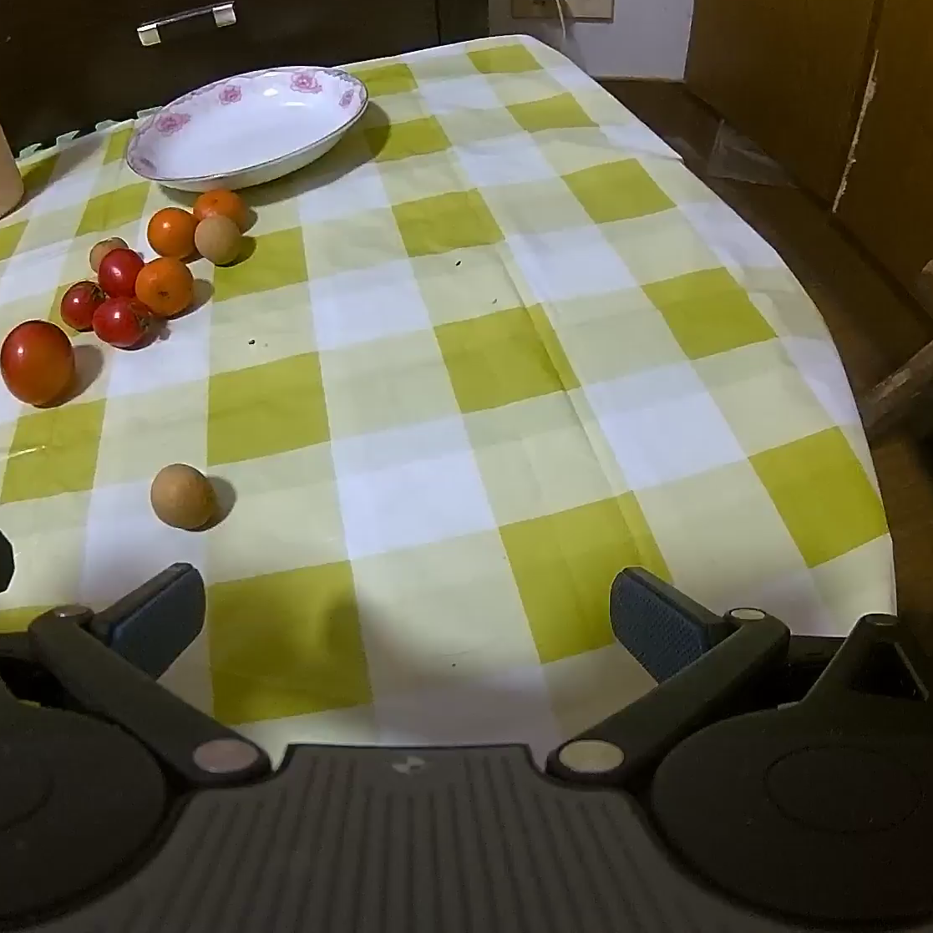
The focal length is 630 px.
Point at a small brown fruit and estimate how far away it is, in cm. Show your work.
Pixel: (181, 494)
Edges: (183, 464), (183, 528)
Size in the image = 528 - 464 = 64 px
Actual size ≈ 2.5 cm
Distance = focal length * actual size / size in the image = 630 * 2.5 / 64 = 24.6 cm
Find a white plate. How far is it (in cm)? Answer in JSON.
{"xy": [250, 128], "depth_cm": 44.0}
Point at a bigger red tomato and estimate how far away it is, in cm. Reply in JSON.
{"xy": [37, 365], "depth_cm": 26.8}
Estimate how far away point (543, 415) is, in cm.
25.9
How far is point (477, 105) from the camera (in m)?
0.435
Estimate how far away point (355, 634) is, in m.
0.207
